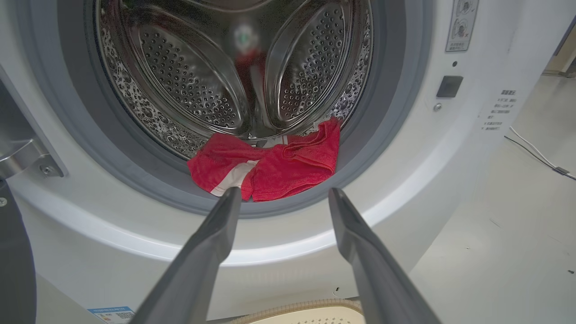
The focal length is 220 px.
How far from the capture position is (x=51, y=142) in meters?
0.180

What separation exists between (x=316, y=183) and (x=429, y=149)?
0.415 feet

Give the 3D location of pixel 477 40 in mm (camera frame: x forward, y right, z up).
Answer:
(169, 153, 108)

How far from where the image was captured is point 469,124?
208 mm

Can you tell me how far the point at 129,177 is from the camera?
216 millimetres

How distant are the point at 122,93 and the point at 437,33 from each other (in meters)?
0.298

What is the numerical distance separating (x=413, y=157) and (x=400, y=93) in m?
0.083

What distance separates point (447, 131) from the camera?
21.9cm

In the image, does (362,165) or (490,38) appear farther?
(362,165)

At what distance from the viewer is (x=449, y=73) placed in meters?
0.188

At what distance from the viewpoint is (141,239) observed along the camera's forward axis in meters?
0.269

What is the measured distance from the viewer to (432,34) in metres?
0.165

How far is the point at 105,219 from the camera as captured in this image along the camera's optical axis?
0.248 meters

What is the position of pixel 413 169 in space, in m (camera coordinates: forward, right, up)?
(0.247, 0.141, 0.004)

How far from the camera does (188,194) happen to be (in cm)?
24.2

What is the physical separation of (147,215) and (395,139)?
29.4 centimetres

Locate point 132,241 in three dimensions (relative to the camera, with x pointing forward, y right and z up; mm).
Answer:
(265, -193, -84)

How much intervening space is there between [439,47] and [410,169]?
0.408 ft

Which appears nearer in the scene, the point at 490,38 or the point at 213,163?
the point at 490,38

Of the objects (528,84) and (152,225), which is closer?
(528,84)
